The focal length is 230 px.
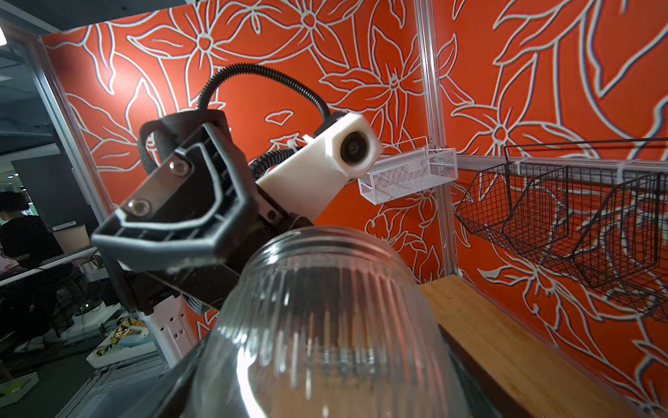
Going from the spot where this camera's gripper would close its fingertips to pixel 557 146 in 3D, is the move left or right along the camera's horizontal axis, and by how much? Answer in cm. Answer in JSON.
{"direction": "right", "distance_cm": 43.6}

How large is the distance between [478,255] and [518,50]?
52.5cm

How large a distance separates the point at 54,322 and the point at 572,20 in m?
1.934

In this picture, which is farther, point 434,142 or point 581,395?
point 434,142

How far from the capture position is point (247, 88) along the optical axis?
2.198 ft

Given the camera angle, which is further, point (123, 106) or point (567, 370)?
point (123, 106)

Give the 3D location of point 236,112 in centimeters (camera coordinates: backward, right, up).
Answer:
(-67.7, -26.3, 24.6)

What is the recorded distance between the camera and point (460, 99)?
65.3 cm

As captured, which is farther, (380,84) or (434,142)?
(434,142)

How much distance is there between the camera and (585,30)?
36.3 cm

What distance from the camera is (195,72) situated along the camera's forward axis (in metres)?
0.643

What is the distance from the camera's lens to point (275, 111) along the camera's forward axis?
2.278 feet

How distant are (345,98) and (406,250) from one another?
54.0 cm

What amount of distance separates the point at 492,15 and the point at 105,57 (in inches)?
36.90

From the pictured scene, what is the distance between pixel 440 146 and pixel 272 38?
0.598 meters

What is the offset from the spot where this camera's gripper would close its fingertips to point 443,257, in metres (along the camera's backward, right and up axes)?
(-0.794, 0.443, -0.140)

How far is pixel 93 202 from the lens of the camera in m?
0.655

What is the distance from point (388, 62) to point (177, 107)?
0.631m

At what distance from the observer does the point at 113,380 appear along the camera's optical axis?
2.495 ft

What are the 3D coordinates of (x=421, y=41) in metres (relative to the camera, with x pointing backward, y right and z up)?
(-0.712, 0.289, 0.462)

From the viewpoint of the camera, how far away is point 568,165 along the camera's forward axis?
15.90 inches

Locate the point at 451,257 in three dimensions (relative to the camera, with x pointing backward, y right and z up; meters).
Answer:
(-0.869, 0.463, -0.187)

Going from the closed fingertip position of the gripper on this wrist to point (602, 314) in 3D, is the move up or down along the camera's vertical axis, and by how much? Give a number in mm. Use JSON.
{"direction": "down", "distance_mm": 145}

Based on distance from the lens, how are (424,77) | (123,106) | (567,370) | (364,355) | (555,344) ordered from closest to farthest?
(364,355)
(567,370)
(555,344)
(123,106)
(424,77)

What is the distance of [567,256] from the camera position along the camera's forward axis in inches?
17.99

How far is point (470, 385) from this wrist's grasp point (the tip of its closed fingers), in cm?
5.0

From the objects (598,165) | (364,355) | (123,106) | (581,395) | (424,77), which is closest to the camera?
(364,355)
